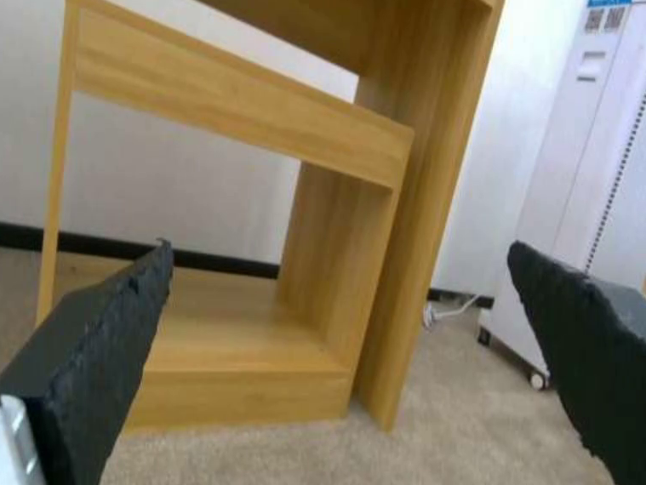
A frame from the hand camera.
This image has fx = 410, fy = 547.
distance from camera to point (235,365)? about 75.9 cm
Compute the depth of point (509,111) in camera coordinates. about 188.1 cm
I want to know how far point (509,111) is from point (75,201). about 173.2 cm
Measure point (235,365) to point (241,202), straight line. about 67.5 cm
